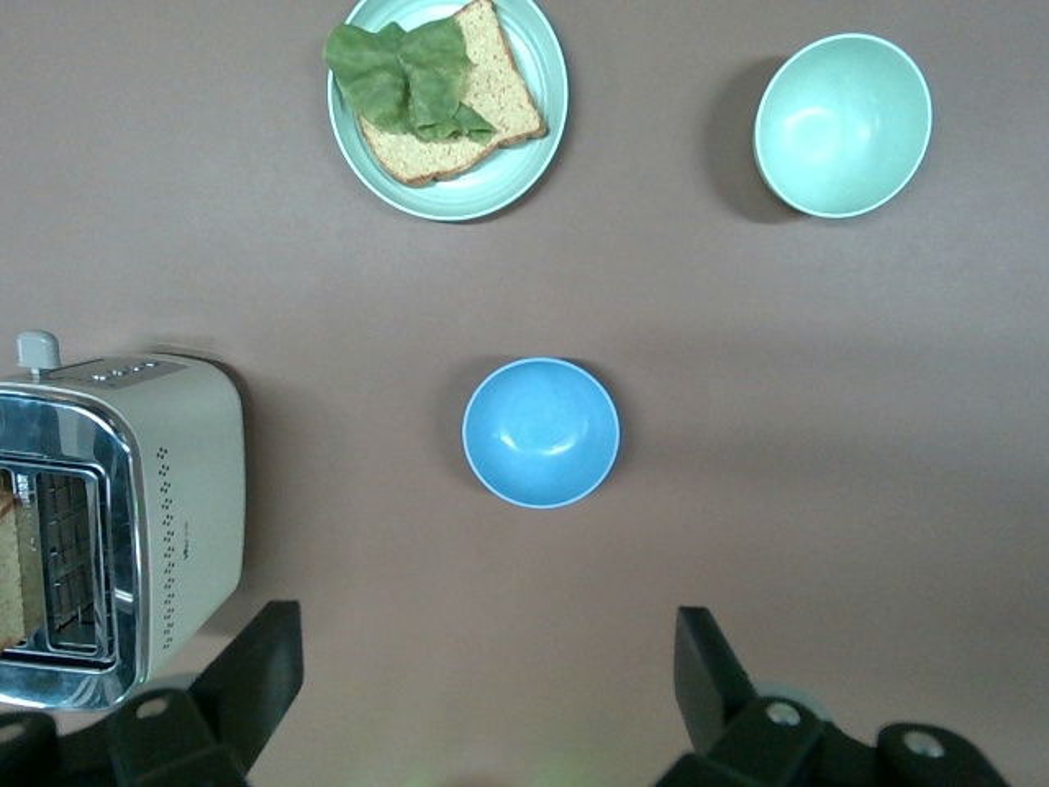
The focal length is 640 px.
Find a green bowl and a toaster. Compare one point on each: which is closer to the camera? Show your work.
Green bowl: at (843, 127), depth ≈ 53.1 cm
Toaster: at (122, 446), depth ≈ 43.9 cm
Compare the depths: 43.9 < 53.1
Closer: toaster
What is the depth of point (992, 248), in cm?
55.7
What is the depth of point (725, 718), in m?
0.112
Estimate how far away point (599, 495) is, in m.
0.613
